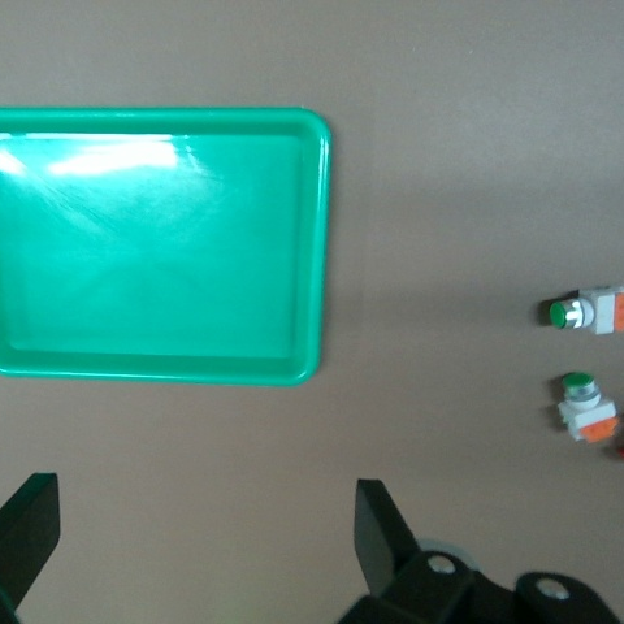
**Question:** Tell me how to nudge the arm so it's aiming right at the green tray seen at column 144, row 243.
**Answer:** 81mm left / 105mm up

**Question:** How much does the wrist need to advance for the fingertips to be even with the green tray?
**Answer:** 330mm

